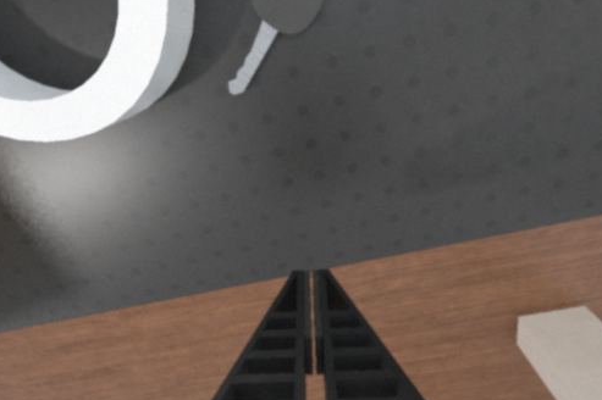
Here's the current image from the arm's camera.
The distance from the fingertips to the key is 0.098 meters.
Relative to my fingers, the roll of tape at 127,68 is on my left.
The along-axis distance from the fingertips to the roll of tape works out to 0.024 meters.
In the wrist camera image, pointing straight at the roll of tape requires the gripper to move up.
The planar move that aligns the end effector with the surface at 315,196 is 0.003 meters to the right and 0.011 meters up.
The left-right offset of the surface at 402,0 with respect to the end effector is 0.033 meters to the right.
